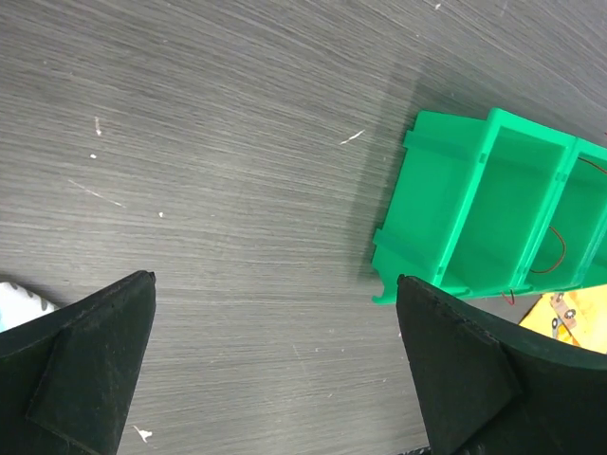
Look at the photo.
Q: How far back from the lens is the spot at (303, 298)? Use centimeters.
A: Roughly 36 cm from the viewpoint.
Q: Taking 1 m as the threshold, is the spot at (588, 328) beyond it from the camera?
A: no
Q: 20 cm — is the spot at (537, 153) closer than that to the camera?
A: no
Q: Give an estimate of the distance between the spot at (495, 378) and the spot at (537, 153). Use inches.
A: It's about 14 in.
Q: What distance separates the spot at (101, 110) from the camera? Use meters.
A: It's 0.23 m away.
